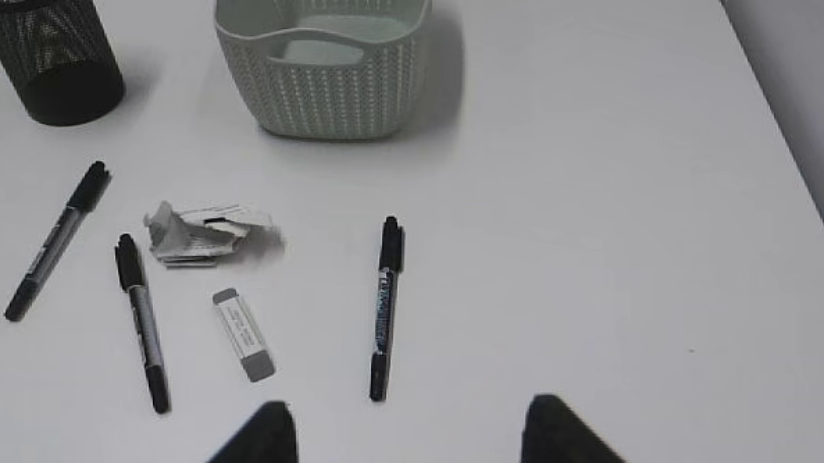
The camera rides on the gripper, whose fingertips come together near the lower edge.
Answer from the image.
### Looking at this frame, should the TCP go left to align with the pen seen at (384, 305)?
yes

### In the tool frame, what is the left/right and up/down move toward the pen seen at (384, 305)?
left 13 millimetres / down 95 millimetres

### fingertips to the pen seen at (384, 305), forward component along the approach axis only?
roughly 276 millimetres

